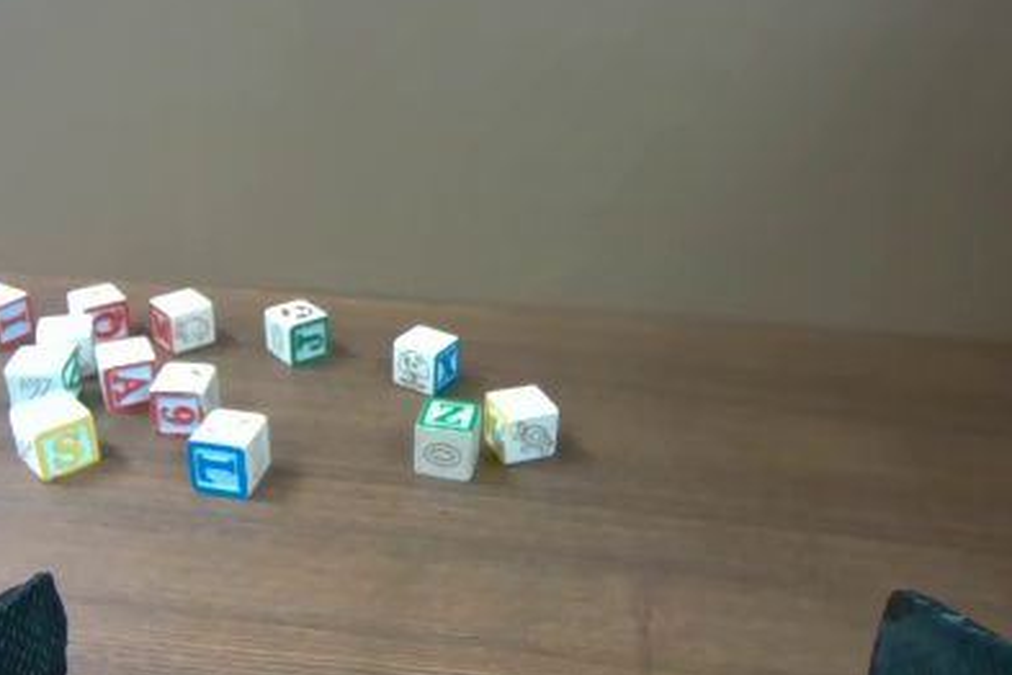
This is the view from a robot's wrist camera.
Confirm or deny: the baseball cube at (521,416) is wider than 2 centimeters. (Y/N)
Y
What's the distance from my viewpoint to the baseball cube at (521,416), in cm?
The depth is 44.3 centimeters.
